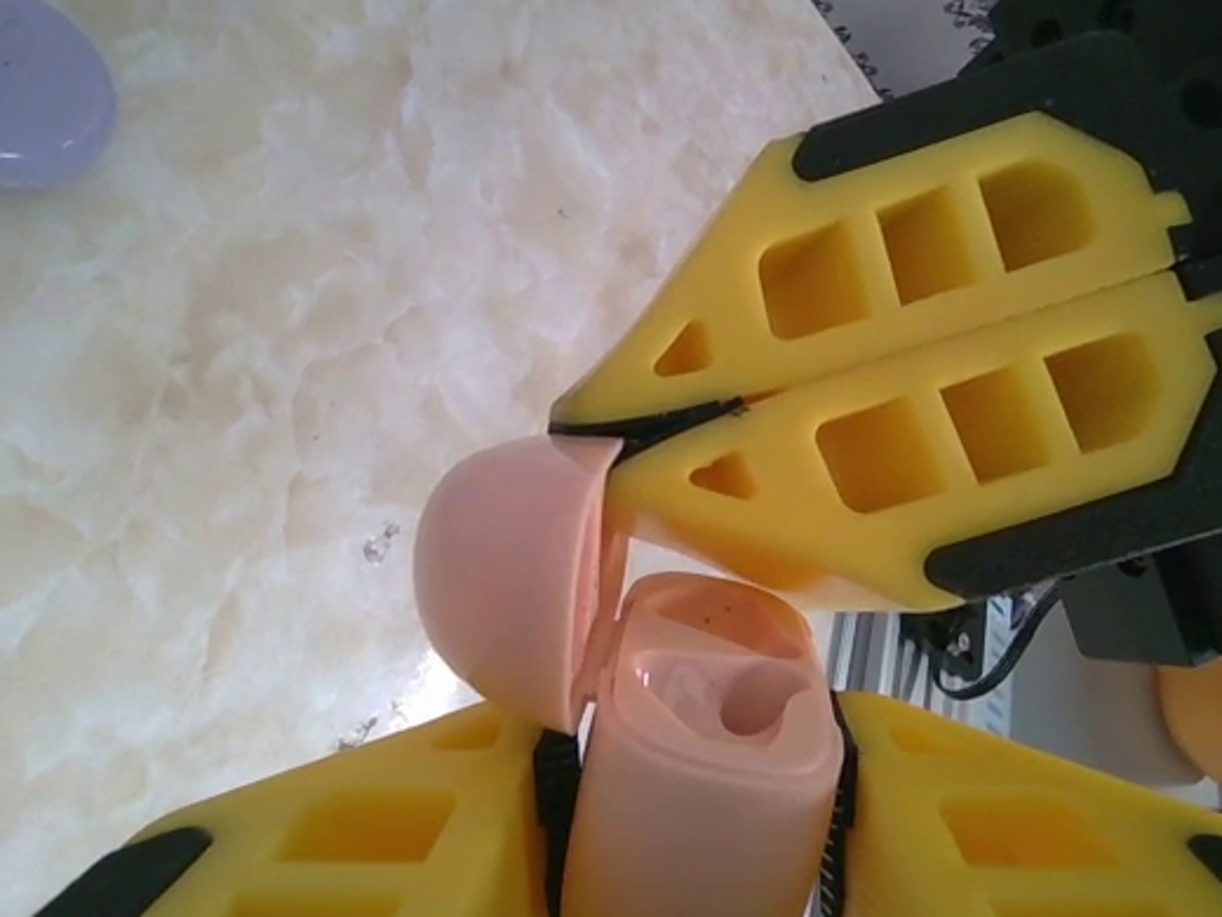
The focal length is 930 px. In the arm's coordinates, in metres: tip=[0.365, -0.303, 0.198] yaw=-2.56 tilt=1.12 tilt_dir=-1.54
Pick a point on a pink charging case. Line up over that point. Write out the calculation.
Pink charging case: pixel (694, 819)
Where the gripper would land: (108, 775)
Error right in the image ~ -0.014 m (as if seen from straight overhead; perspective puts the point's pixel right of the landing spot)
Error up in the image ~ -0.007 m
Image right, in the arm's axes = (cos(yaw), sin(yaw)) = (cos(-2.56), sin(-2.56)) = (-0.836, -0.549)
Image up, in the arm's axes = (-sin(yaw), cos(yaw)) = (0.549, -0.836)
Move = error right * image right + error up * image up = -0.014 * (-0.836, -0.549) + (-0.007) * (0.549, -0.836) = (0.008, 0.014) m
Goal = tip + move = (0.365, -0.303) + (0.008, 0.014) = (0.373, -0.289) m
Length of the move = sqrt(0.008**2 + 0.014**2) = 0.016 m
Lined up before the move (within 0.02 m)? 0.016 < 0.02, so yes
